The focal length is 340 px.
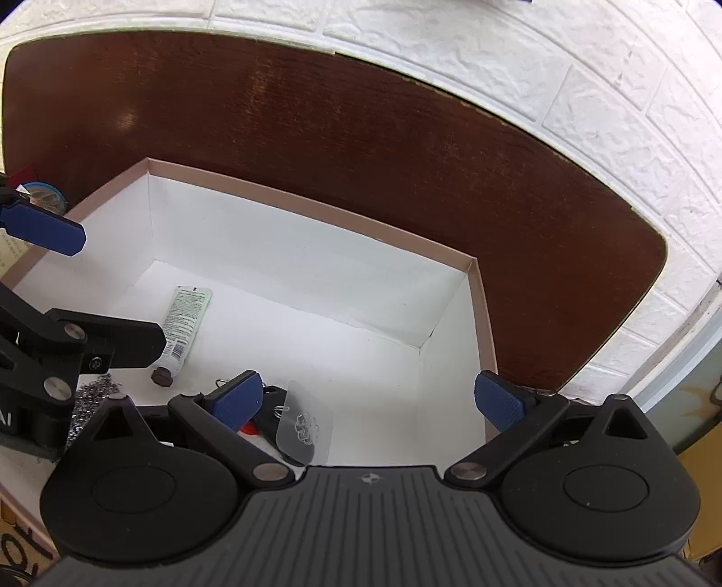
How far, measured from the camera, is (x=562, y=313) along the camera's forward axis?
11.77 inches

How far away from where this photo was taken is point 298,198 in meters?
0.25

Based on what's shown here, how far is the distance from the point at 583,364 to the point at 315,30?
437 mm

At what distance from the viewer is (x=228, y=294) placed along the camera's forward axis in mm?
310

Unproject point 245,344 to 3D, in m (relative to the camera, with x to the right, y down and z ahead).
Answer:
(-0.109, 0.044, 0.280)

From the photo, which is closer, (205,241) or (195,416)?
(195,416)

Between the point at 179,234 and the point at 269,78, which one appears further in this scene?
the point at 179,234

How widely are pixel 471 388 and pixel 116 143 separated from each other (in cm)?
37.3

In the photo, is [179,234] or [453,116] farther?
[179,234]

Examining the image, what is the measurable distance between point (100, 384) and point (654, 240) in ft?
1.62

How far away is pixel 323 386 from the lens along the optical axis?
0.909 ft

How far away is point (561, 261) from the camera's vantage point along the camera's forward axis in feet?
0.88

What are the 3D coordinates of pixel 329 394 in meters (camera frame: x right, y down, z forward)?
(-0.034, 0.083, 0.272)

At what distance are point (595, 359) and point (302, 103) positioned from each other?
48.5 cm

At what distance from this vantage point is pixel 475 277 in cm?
25.0

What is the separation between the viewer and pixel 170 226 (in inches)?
10.86

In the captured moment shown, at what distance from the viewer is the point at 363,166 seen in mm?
241
